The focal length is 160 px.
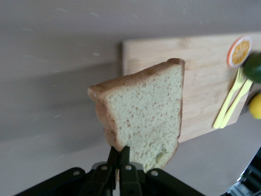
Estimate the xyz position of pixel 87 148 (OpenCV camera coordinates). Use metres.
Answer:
(-0.081, 0.092, 0.289)

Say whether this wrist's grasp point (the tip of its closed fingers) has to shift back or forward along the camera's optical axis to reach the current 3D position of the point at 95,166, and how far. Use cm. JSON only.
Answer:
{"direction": "back", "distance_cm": 3.9}

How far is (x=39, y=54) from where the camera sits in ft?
0.625

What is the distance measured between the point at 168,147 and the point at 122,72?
0.419 ft

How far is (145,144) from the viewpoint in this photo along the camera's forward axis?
0.534ft

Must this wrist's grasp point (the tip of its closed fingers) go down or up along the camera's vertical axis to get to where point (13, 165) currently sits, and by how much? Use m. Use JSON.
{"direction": "down", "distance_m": 0.045}

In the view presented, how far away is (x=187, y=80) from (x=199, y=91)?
0.046 m

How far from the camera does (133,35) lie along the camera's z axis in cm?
22.4

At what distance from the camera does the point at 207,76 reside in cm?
30.1

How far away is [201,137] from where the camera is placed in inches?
16.75

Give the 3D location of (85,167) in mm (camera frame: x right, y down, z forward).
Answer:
(-90, 136, 310)

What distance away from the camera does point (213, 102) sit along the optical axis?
34.9 centimetres

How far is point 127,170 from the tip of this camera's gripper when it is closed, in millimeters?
51

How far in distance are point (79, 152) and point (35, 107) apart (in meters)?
0.116

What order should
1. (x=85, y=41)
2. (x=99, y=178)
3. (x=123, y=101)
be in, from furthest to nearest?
(x=85, y=41), (x=123, y=101), (x=99, y=178)

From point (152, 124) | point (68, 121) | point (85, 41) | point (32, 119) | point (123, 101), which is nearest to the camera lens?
point (123, 101)

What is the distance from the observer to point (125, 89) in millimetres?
133

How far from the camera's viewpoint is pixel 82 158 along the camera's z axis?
296mm

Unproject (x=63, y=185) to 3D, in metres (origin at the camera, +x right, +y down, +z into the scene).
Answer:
(-0.042, 0.054, 0.097)

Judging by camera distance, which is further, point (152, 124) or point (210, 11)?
point (210, 11)

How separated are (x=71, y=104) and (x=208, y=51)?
0.804ft

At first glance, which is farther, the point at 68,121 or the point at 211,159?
the point at 211,159

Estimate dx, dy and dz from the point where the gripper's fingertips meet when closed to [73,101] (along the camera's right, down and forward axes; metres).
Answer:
(-0.076, -0.056, 0.072)

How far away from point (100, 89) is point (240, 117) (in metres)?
0.487

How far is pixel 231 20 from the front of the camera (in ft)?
0.916

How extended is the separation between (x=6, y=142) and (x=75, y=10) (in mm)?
206

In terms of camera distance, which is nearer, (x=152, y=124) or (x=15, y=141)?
(x=152, y=124)
